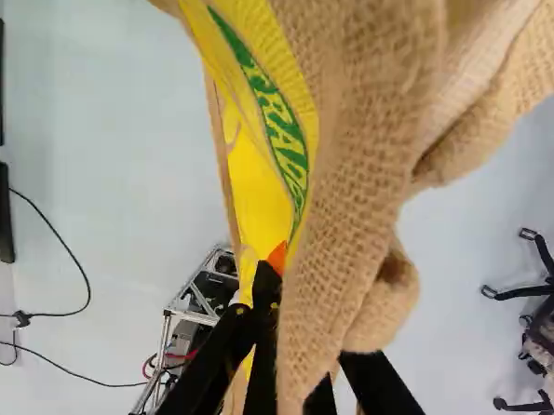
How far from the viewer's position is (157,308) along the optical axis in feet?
4.351

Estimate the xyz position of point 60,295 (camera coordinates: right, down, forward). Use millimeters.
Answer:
(-1295, 529, 1360)

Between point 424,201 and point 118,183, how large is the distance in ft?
4.990

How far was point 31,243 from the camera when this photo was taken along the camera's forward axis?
1.282 metres

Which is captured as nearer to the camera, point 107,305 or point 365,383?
point 365,383

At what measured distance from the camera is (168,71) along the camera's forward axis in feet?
3.341

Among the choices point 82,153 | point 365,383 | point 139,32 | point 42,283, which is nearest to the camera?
point 365,383

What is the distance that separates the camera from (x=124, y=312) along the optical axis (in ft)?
4.458

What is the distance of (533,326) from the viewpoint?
1.165 metres

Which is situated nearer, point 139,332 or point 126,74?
point 126,74

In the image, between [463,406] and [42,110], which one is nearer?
[42,110]

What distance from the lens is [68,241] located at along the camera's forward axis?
1.261 metres

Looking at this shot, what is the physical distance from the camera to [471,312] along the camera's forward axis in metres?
1.197

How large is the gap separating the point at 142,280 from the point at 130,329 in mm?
381

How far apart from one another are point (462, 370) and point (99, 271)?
2287mm

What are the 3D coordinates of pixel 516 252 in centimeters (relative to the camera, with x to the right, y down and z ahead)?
(127.7, 24.0, 109.9)

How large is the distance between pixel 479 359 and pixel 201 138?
206.7 cm

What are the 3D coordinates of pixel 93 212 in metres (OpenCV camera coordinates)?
(-0.956, 0.028, 1.207)

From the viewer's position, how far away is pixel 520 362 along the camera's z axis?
126.2 centimetres

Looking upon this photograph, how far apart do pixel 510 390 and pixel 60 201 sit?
2982 mm

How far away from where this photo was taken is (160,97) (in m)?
1.047

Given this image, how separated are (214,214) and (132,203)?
42.2cm

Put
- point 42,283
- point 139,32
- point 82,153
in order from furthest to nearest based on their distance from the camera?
1. point 42,283
2. point 82,153
3. point 139,32
